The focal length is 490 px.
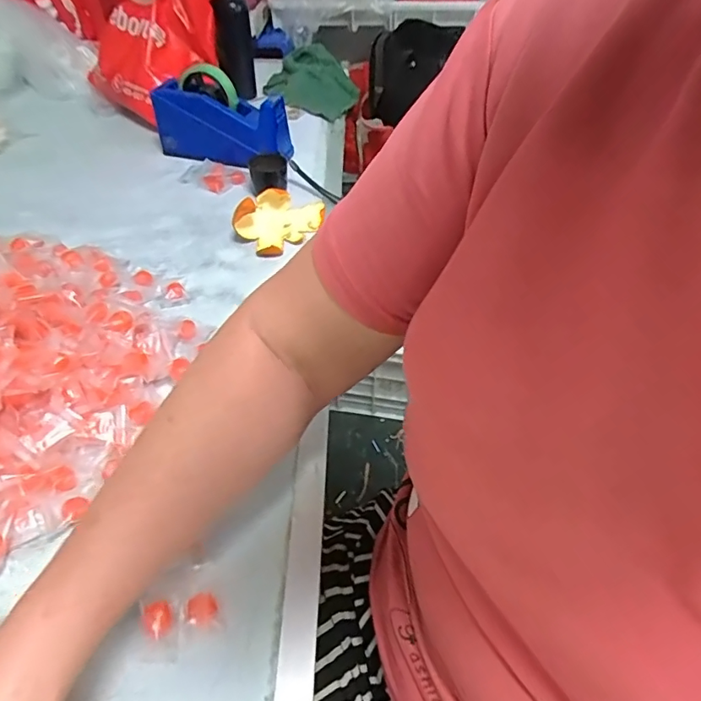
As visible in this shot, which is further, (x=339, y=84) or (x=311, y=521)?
(x=339, y=84)

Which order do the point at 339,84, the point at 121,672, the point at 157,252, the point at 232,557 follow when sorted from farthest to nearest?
the point at 339,84 > the point at 157,252 > the point at 232,557 > the point at 121,672

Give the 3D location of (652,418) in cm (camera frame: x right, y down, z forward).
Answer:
(10.5, 2.4, 17.0)

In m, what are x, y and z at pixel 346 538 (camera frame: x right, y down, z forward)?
(-0.003, 0.172, 0.450)

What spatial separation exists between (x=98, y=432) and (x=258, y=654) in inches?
8.66

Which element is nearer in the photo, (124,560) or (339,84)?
(124,560)

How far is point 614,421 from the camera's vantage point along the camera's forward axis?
0.586ft

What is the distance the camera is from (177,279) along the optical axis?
0.575 metres

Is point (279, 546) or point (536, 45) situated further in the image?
point (279, 546)

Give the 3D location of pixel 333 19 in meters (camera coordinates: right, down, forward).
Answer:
(-0.041, -0.778, 1.149)

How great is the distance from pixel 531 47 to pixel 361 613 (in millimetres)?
395

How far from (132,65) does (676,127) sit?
93.0 centimetres

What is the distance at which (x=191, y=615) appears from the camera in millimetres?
331

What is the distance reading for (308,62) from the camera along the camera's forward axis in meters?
0.989

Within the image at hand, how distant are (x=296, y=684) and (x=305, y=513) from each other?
11.4 cm

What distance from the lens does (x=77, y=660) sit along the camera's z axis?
24.0 centimetres

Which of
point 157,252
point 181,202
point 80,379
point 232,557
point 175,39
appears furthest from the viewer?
point 175,39

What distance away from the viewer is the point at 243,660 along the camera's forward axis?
32.2 centimetres

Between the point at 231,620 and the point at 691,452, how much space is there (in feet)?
0.986

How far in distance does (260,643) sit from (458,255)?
0.942ft

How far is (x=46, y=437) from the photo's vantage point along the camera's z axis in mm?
389

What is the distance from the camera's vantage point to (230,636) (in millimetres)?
330

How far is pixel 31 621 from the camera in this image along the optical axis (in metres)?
0.241
